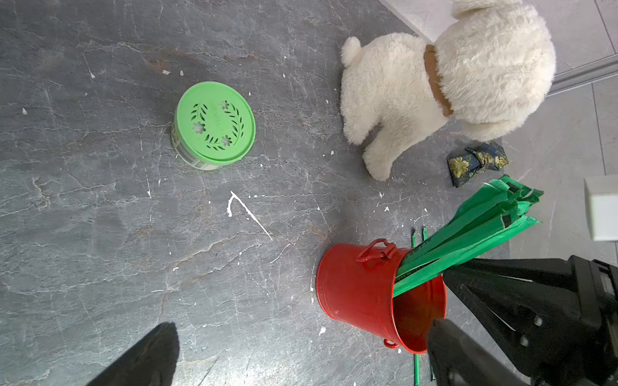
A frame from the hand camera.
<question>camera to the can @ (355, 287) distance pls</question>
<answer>27.3cm</answer>
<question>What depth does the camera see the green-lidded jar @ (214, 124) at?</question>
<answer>22.2cm</answer>
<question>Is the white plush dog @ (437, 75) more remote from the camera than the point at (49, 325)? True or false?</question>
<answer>true</answer>
